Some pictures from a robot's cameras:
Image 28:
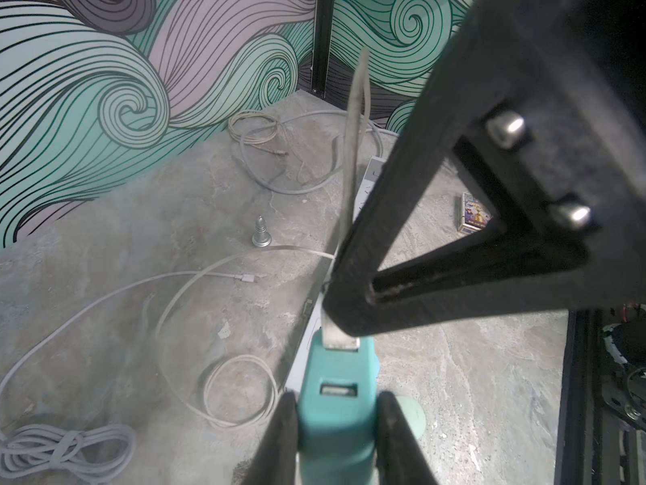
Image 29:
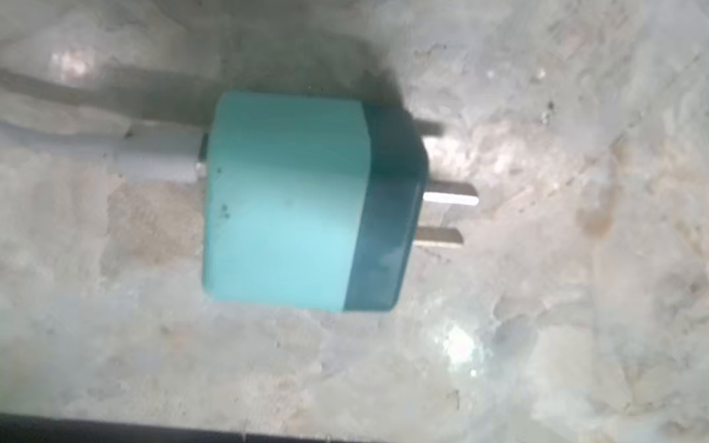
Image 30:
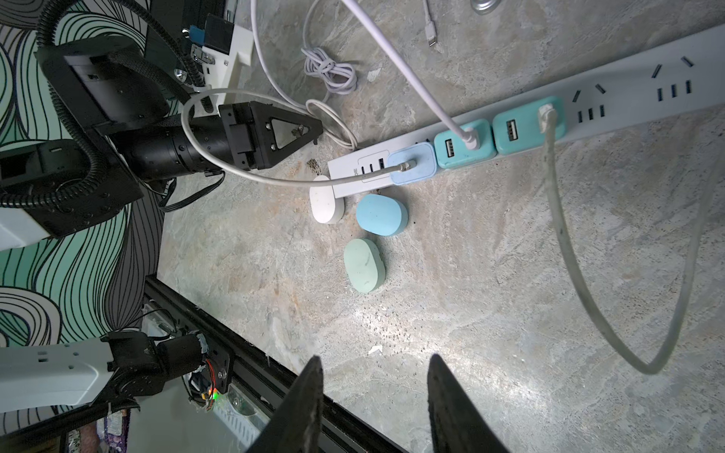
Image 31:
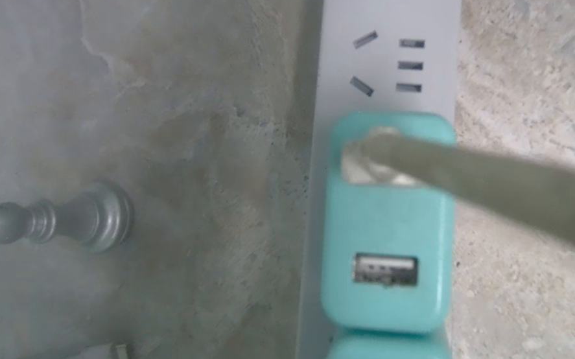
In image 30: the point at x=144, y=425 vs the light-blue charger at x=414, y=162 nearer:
the light-blue charger at x=414, y=162
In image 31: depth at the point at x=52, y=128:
0.204 meters
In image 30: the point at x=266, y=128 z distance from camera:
0.274 meters
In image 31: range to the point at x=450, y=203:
0.073 meters
